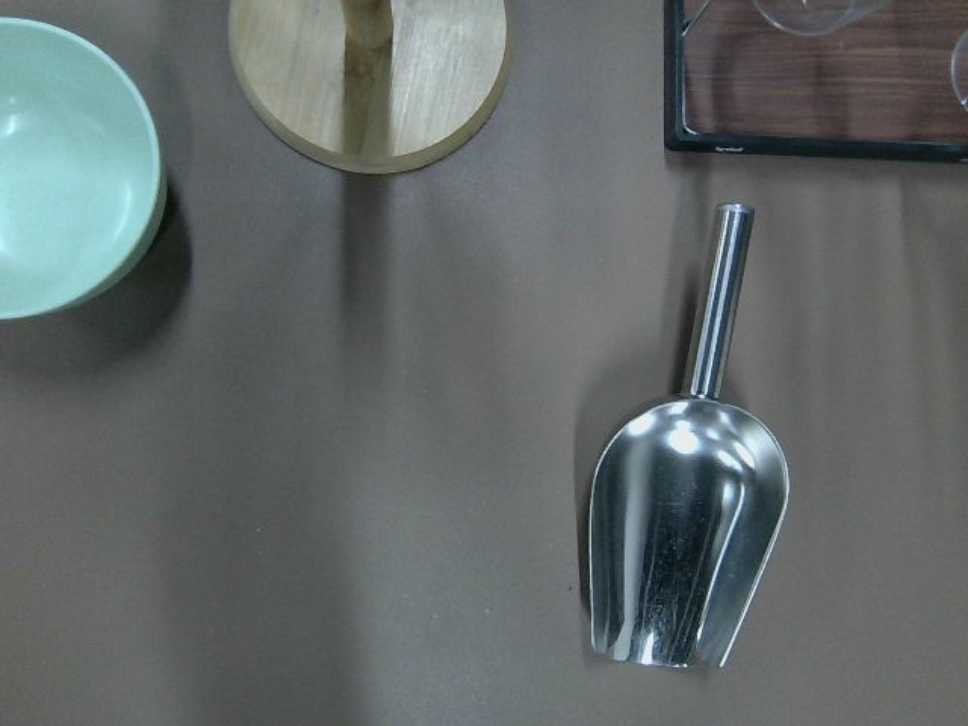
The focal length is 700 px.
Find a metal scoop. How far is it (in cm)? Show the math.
Position in the image: (690, 484)
Opposite edges: (638, 416), (787, 475)
Span in pixels = √((787 − 638)² + (475 − 416)²) = 160 px
Physical span ≈ 7.9 cm
Distance from the camera = focal length × physical span ÷ span in pixels = 700 × 7.9 ÷ 160 = 34.6 cm
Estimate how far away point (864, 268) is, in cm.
39.5
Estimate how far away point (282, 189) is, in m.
0.370
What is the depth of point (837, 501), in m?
0.386
